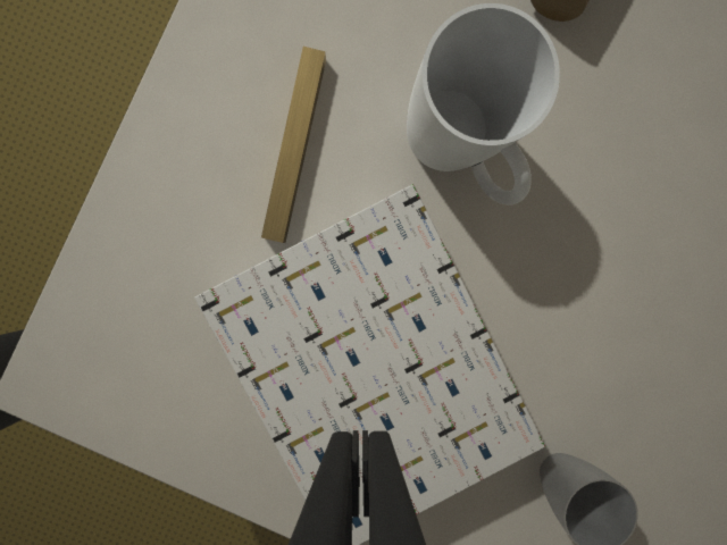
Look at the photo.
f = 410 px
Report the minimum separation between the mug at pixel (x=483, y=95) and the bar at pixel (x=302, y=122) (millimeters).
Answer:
73mm
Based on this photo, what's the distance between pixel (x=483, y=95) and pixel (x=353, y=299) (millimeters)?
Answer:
190mm
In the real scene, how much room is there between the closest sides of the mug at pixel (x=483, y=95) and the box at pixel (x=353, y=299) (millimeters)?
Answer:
25mm
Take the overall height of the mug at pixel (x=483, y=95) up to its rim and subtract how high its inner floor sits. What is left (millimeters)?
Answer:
102mm
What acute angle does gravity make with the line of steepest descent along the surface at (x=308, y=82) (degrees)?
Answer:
90°
